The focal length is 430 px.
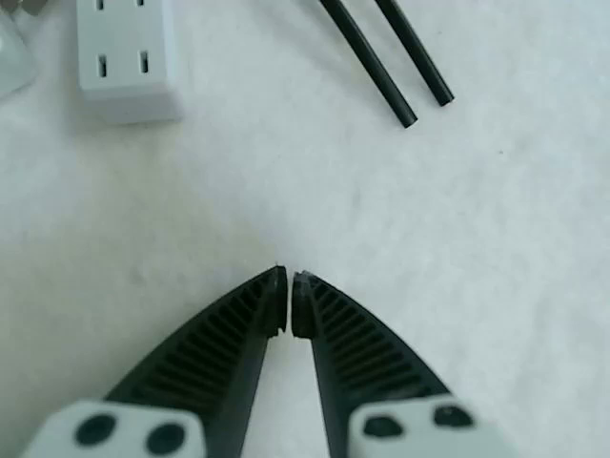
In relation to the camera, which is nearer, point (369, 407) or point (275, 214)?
point (369, 407)

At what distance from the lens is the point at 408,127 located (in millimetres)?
148

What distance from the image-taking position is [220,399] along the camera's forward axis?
0.084 m

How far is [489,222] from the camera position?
0.472ft

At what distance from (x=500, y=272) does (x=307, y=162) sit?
0.073 m

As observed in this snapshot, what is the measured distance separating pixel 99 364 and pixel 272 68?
112mm

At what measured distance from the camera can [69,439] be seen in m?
0.069

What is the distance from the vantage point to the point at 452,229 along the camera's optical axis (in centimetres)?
14.3

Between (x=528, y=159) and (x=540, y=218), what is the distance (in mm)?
20

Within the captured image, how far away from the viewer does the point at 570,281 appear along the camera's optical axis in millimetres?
142

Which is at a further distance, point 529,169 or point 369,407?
point 529,169

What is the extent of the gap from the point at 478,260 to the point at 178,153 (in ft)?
0.347

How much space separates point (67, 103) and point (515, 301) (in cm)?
16.2

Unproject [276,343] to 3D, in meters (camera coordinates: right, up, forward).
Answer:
(-0.007, -0.039, 0.138)

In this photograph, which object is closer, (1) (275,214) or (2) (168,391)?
(2) (168,391)

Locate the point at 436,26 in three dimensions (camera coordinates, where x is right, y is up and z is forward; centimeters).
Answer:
(4.8, 6.9, 15.2)

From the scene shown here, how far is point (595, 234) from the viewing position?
14.4 cm

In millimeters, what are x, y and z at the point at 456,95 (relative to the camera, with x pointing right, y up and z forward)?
(54, 43, 149)

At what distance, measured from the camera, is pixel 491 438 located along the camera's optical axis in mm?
72

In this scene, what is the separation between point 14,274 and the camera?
140mm

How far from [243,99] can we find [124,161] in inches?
1.77
